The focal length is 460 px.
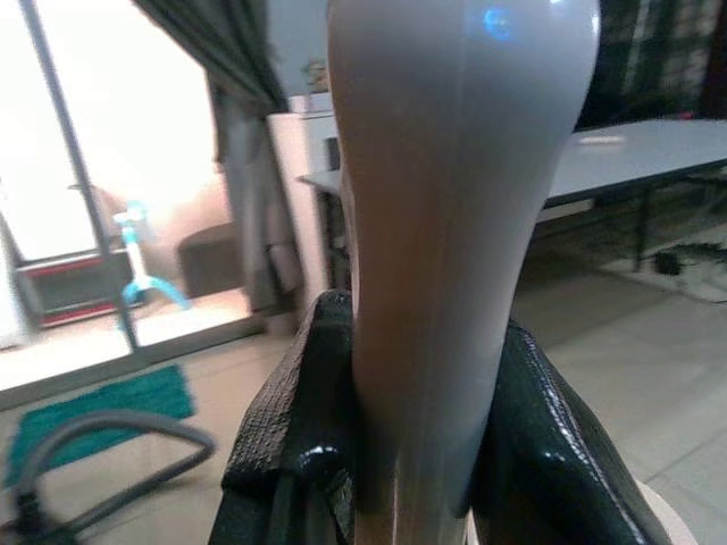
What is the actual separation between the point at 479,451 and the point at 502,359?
0.043 ft

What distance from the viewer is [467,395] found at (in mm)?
61

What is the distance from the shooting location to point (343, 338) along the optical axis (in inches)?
2.70

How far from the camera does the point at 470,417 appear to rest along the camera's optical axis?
6.2 centimetres

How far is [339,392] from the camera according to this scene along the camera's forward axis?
61 mm

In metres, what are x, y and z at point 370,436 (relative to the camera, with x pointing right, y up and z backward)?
(0.000, -0.023, -0.064)

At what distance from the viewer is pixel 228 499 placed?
0.194 ft

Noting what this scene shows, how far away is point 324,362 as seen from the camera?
65 millimetres

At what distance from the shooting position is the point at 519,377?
0.06 m

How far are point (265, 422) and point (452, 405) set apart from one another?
2.5 cm

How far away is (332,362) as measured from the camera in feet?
0.21

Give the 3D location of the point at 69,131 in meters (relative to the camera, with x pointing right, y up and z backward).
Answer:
(-0.791, 0.367, -1.216)

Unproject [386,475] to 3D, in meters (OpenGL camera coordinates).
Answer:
(0.003, -0.029, -0.066)

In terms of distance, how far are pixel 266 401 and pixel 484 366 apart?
0.106ft

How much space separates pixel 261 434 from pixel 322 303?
3.4cm

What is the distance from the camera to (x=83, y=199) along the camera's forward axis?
1271 millimetres
